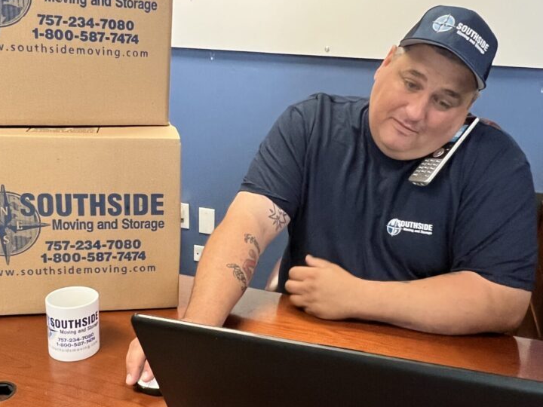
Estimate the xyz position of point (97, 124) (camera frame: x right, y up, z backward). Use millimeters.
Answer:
(-340, 154, -1102)

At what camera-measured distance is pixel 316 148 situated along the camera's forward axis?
4.74ft

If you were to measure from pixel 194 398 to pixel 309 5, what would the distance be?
176 cm

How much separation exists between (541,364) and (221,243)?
25.7 inches

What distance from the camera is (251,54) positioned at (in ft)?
7.22

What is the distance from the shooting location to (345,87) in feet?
7.01

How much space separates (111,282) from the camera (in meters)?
1.12

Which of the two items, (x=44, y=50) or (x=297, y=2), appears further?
(x=297, y=2)

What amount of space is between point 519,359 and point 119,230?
0.78 metres

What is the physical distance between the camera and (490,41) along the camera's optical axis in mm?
1314

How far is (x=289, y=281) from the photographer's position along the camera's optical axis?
115 cm

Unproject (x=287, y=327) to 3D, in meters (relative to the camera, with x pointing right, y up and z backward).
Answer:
(0.03, -0.24, -1.08)

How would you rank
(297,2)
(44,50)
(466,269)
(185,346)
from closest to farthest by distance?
(185,346) < (44,50) < (466,269) < (297,2)

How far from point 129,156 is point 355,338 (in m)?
0.55

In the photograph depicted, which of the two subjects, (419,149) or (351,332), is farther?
(419,149)

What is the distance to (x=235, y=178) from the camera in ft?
7.80

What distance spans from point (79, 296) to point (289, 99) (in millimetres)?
1403

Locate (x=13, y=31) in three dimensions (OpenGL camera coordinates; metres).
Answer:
(-0.46, 0.31, -1.01)

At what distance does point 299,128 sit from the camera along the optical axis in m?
1.46

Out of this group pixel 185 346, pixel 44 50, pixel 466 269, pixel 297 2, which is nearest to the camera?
pixel 185 346

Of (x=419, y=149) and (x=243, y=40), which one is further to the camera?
(x=243, y=40)

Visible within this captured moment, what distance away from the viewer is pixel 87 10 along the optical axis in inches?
40.6

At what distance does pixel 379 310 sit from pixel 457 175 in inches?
17.2
